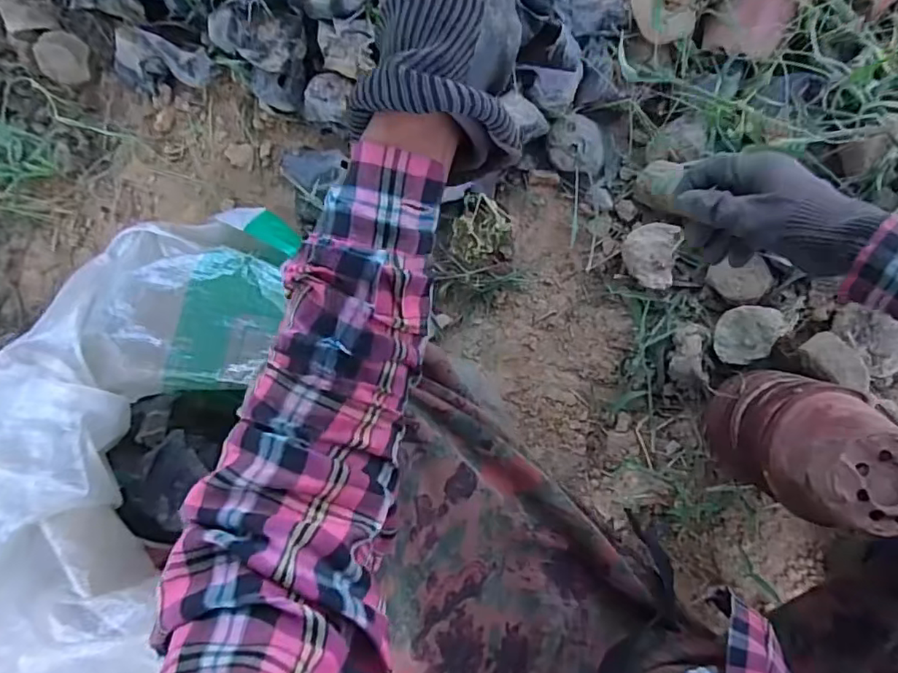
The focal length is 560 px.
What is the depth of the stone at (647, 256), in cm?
59.7
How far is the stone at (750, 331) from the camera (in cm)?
56.4
